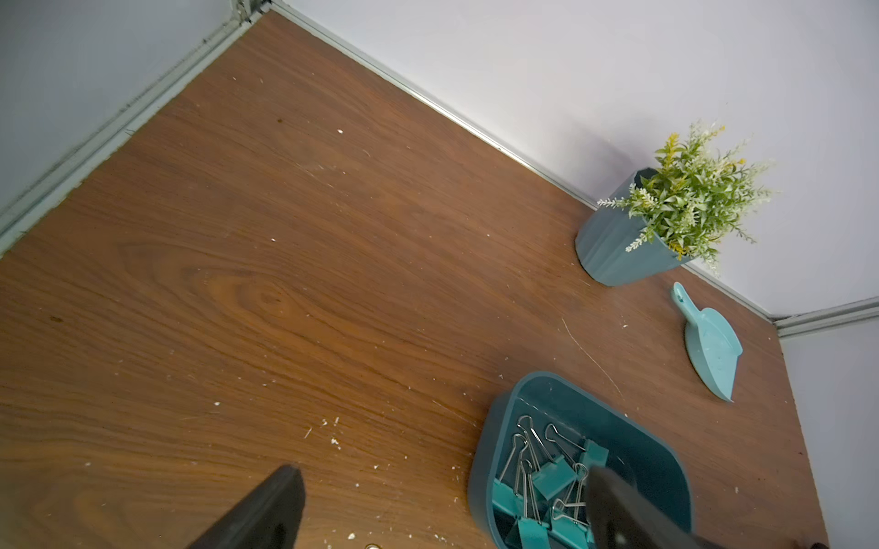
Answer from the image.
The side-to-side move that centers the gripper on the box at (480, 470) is 39 mm right.
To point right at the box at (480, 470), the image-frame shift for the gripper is down.
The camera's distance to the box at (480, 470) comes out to 290 mm.
